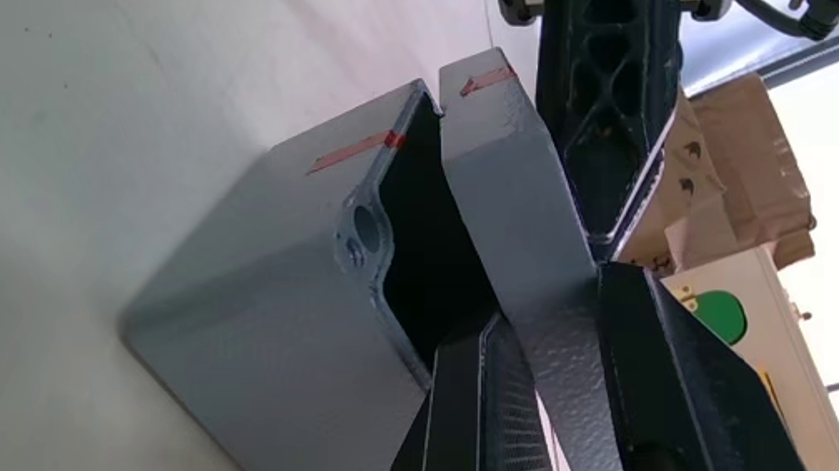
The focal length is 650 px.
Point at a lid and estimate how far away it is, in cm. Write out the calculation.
Position in the image: (521, 237)
Opposite edges: (497, 299), (593, 261)
Size in pixels = √((593 − 497)² + (299 − 261)²) = 103 px
Physical size ≈ 1.5 cm
Depth = focal length × physical size / size in pixels = 650 × 1.5 / 103 = 9.5 cm
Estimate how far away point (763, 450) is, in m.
0.062
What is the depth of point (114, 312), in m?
0.095
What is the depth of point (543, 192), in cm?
8.8
